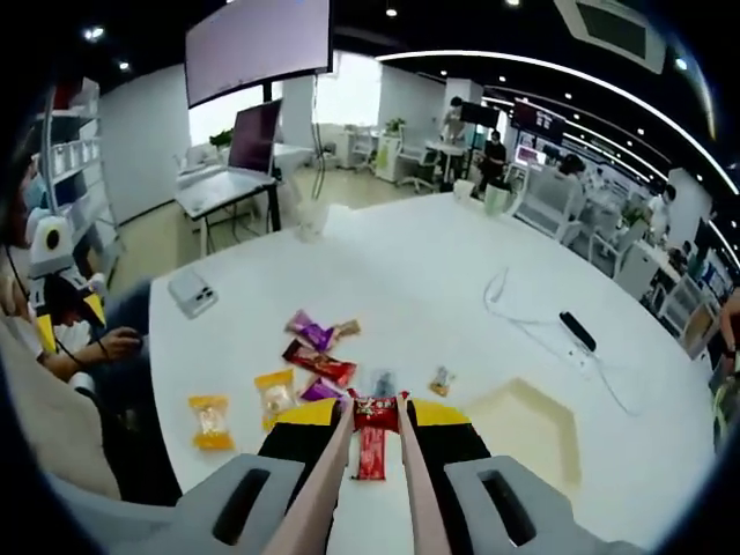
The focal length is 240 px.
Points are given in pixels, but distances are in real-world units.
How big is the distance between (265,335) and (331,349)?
105 mm

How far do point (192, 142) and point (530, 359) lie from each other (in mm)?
4598

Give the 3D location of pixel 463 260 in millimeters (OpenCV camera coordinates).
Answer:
(207, -60, 544)

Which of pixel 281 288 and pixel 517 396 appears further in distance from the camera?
pixel 281 288

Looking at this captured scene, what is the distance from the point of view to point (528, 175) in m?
1.487

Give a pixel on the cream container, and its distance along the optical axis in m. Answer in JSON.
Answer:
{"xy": [526, 426], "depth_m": 0.239}

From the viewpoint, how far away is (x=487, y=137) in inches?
118.24

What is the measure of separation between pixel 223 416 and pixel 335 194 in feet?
10.538

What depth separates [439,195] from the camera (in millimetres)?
930

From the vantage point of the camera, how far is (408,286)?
1.497 ft

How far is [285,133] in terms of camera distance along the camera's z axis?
3.644 metres

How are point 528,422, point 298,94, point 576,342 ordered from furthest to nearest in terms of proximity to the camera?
point 298,94 → point 576,342 → point 528,422

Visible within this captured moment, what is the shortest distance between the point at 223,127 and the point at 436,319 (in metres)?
4.408

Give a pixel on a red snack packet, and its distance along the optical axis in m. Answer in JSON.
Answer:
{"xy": [371, 437], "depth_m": 0.228}

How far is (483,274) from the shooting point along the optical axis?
0.509 m

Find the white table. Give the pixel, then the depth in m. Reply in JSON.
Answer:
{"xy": [441, 278], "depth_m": 0.485}

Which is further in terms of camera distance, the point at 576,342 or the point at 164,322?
the point at 576,342

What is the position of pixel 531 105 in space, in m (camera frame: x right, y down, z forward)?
(1.587, -1.830, 1.574)

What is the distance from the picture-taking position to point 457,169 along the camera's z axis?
3.556 meters

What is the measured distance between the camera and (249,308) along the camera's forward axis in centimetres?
37.8
